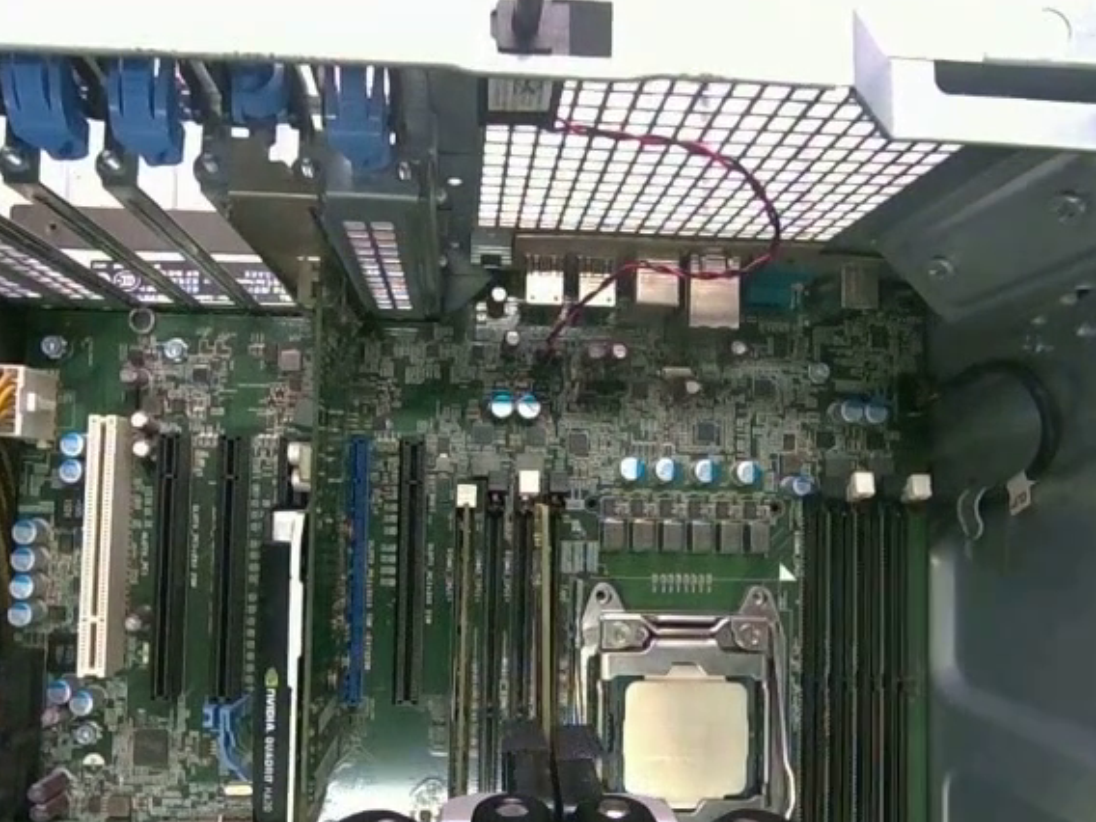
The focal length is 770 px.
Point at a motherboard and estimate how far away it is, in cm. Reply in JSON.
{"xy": [336, 548], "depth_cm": 22.2}
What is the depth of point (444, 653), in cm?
26.5
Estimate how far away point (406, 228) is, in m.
0.179
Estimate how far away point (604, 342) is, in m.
0.272
